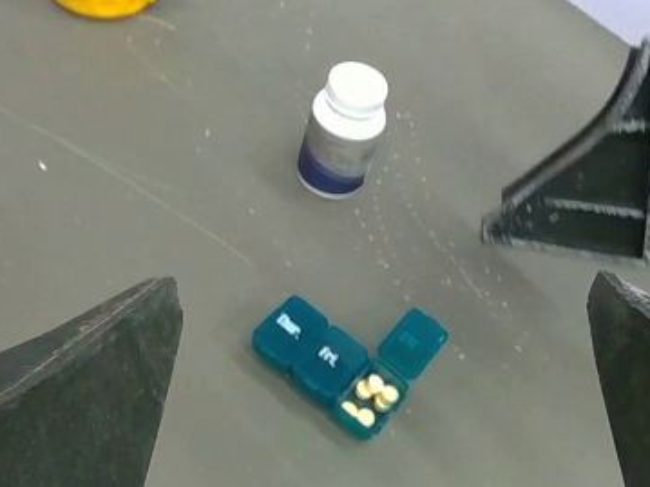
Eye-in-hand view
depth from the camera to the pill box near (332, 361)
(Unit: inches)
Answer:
15.4 inches
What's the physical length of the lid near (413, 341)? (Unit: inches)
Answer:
1.7 inches
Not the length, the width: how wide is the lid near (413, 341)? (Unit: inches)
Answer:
1.1 inches
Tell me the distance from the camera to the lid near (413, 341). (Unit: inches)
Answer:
16.3 inches
